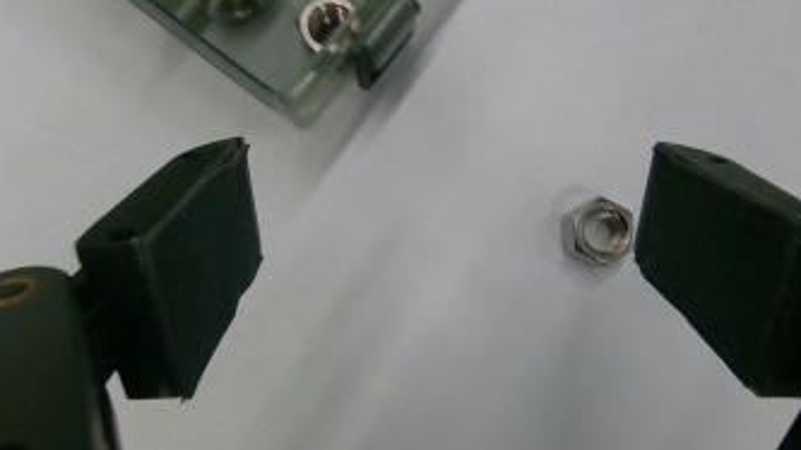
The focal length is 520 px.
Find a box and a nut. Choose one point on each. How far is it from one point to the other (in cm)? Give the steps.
Box: at (270, 66), depth ≈ 18.4 cm
Nut: at (597, 229), depth ≈ 18.0 cm
Offset across the image ≈ 12.8 cm
Depth offset = 18.4 - 18.0 = 0.4 cm
Straight-line distance = sqrt(offset across the image^2 + depth offset^2) = sqrt(12.8^2 + 0.4^2) = 12.8 cm
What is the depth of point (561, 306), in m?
0.178
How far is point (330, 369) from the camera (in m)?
0.172
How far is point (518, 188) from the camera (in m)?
0.183
